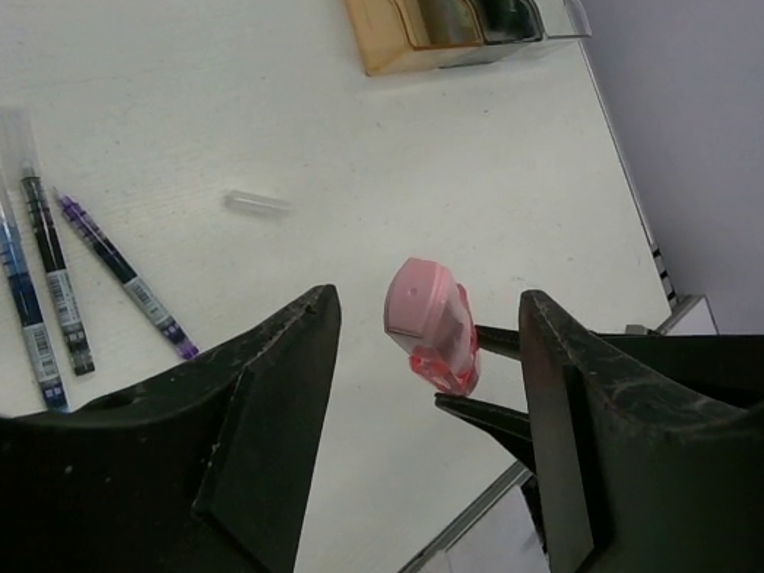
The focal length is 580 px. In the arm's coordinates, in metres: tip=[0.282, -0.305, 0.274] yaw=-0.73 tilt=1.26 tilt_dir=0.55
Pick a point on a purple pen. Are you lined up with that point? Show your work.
Purple pen: at (94, 237)
Where the gripper would land if lowered straight down: (403, 305)
Gap right in the image ≈ -0.041 m
Gap up in the image ≈ 0.060 m
Image right, in the arm's axes = (cos(yaw), sin(yaw)) = (cos(-0.73), sin(-0.73)) = (0.745, -0.667)
Image up, in the arm's axes = (-sin(yaw), cos(yaw)) = (0.667, 0.745)
Move = gap right × image right + gap up × image up = -0.041 × (0.745, -0.667) + 0.060 × (0.667, 0.745) = (0.009, 0.072) m
Goal = tip + move = (0.282, -0.305) + (0.009, 0.072) = (0.291, -0.233) m
Distance to move = √(0.009² + 0.072²) = 0.073 m
Lined up (within 0.02 m)? 0.073 ≥ 0.02, so no
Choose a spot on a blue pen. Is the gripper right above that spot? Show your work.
Blue pen: at (44, 361)
Where the gripper would land if lowered straight down: (403, 305)
Gap right in the image ≈ -0.054 m
Gap up in the image ≈ -0.008 m
Image right, in the arm's axes = (cos(yaw), sin(yaw)) = (cos(-0.73), sin(-0.73)) = (0.745, -0.667)
Image up, in the arm's axes = (-sin(yaw), cos(yaw)) = (0.667, 0.745)
Move = gap right × image right + gap up × image up = -0.054 × (0.745, -0.667) + (-0.008) × (0.667, 0.745) = (-0.046, 0.030) m
Goal = tip + move = (0.282, -0.305) + (-0.046, 0.030) = (0.236, -0.275) m
Distance to move = √((-0.046)² + 0.030²) = 0.055 m
Lined up (within 0.02 m)? 0.055 ≥ 0.02, so no
